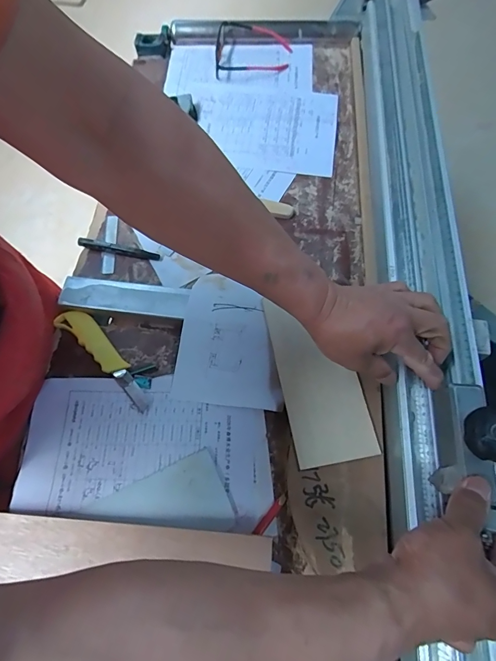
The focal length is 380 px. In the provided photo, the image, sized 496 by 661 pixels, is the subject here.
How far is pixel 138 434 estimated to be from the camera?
1.633 feet

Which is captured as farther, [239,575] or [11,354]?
[11,354]

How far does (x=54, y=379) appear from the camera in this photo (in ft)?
1.72

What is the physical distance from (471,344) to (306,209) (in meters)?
0.34

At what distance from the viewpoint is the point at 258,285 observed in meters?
0.36

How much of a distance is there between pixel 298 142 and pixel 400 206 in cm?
26.8

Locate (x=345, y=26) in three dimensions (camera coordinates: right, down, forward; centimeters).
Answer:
(19.5, -61.2, 75.6)

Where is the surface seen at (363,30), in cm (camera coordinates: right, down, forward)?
(23.0, -59.7, 74.9)

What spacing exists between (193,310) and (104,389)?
0.16 meters

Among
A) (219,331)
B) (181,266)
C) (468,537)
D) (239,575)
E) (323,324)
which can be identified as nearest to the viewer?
(239,575)

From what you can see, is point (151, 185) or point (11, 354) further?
point (11, 354)

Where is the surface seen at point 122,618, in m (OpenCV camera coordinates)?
(-0.067, 0.153, 0.200)

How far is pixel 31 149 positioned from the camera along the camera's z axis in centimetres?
26.4

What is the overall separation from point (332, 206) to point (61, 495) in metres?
0.58

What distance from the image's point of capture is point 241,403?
0.51 m

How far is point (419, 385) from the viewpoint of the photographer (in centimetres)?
41.5

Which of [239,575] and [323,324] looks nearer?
[239,575]

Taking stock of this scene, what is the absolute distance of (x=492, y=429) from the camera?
0.31 m

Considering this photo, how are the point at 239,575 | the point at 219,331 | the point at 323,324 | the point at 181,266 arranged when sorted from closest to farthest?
the point at 239,575 → the point at 323,324 → the point at 219,331 → the point at 181,266

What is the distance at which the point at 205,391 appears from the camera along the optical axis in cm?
51.4

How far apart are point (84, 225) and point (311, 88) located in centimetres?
128.4

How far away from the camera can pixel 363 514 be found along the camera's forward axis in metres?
0.43

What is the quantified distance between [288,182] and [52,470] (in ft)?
1.89
